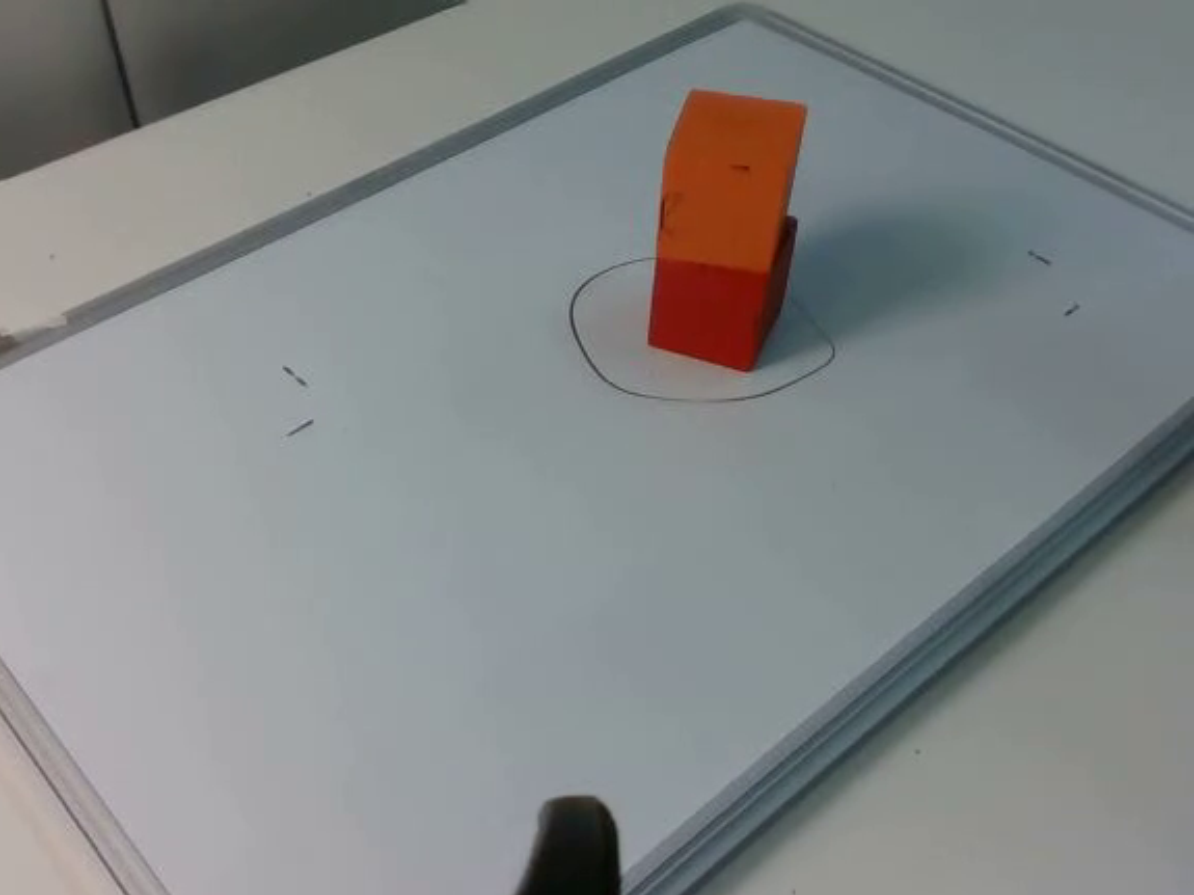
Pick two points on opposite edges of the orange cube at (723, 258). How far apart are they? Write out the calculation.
Actual size ≈ 11.2 cm
Endpoints: (714, 362), (739, 95)
Apparent size = √((739 - 714)² + (362 - 95)²) = 268 px
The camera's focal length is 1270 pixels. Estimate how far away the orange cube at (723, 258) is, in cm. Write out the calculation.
Depth = focal length × actual size / apparent size = 1270 × 11.2 / 268 = 53.1 cm
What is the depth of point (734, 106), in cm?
53.1
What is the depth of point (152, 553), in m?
0.507
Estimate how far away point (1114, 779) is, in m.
0.441
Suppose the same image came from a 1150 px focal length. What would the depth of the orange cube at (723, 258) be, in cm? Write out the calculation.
Depth = focal length × actual size / apparent size = 1150 × 11.2 / 268 = 48.1 cm
